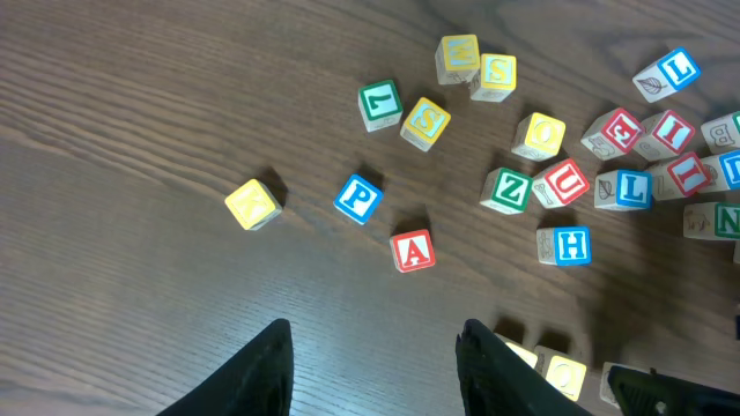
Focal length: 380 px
Which direction, left or right, in the camera's frame, would you tell someone to slide the gripper so it sits level with the yellow-topped cube located at (x=458, y=56) side to side? Return JSON.

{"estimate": "right"}

In standard image pixel coordinates, would the check x(the yellow cube located at (x=252, y=203)) < x(the yellow-topped cube located at (x=458, y=56)) pass? Return JSON.

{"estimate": "yes"}

If you swept your eyes down from the top edge of the picture, which of the yellow cube located at (x=252, y=203) or the yellow-topped cube located at (x=458, y=56) would you come to first? Return JSON.

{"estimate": "the yellow-topped cube"}

If the photo were rotated 360 degrees, which side would the yellow cube located at (x=252, y=203) end up on, right or left? Return JSON.

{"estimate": "left"}

